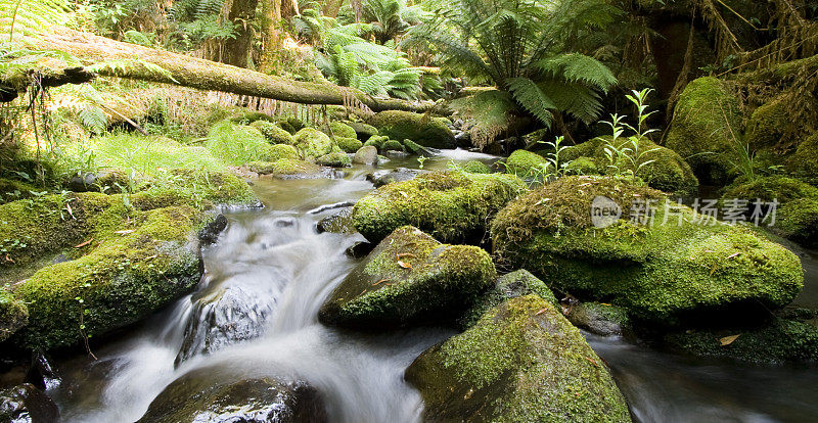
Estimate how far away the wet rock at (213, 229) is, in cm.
373.1
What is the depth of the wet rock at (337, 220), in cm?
416.8
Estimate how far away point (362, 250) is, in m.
3.582
